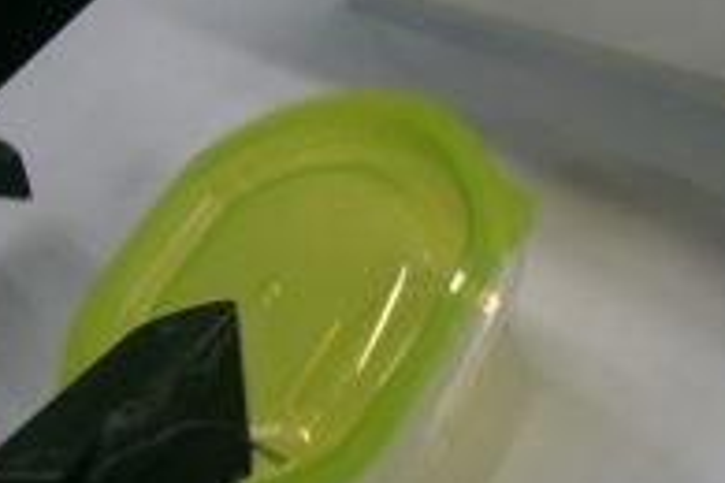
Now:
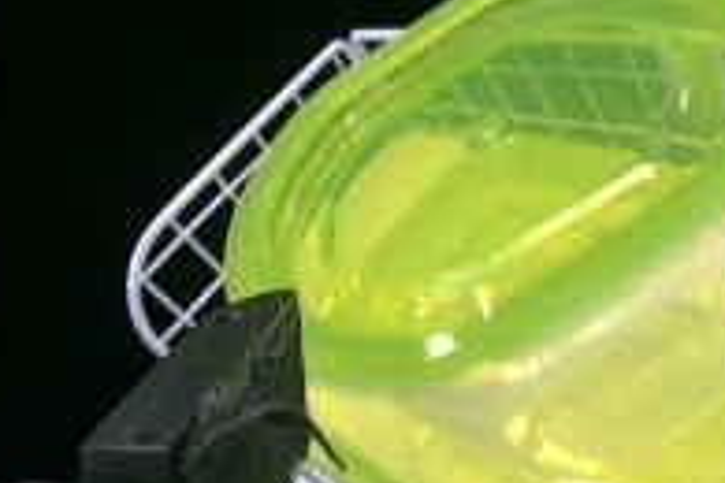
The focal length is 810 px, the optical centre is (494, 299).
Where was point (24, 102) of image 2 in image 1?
out of view
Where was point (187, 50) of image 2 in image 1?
out of view
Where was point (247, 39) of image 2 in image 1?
out of view
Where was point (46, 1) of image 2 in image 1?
out of view
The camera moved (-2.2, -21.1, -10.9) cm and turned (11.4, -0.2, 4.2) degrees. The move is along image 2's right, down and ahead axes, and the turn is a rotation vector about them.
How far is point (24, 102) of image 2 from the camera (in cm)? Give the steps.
Same point in image 1: out of view, so can't triangulate
Estimated depth ≈ 103.1 cm
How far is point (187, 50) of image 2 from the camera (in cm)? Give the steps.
Same point in image 1: out of view, so can't triangulate
Estimated depth ≈ 115.3 cm
